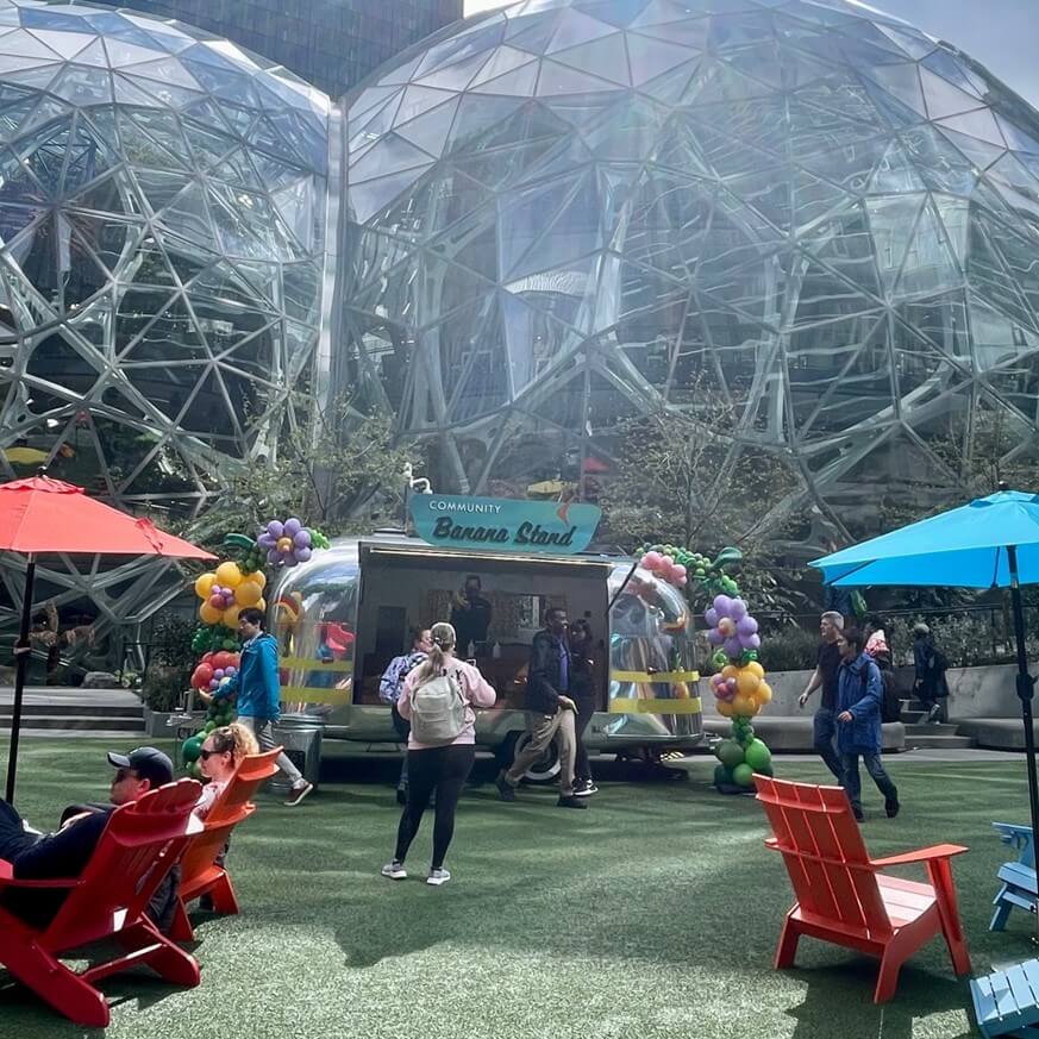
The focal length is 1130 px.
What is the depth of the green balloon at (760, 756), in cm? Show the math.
Opposite edges: (757, 737), (757, 773)
Actual span ≈ 36.2 cm
Span in the image = 773 − 737 = 36 px
Depth = focal length × actual span / span in the image = 1130 × 36.2 / 36 = 1136.3 cm
